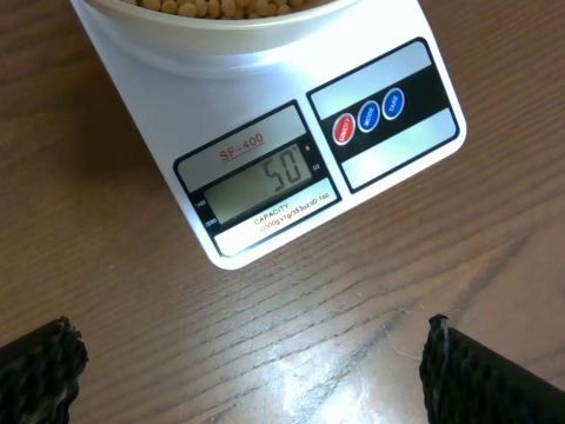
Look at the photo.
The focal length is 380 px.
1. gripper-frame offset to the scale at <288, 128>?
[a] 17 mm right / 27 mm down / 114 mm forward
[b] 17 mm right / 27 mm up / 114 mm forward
b
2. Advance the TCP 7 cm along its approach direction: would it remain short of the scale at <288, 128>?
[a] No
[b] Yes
b
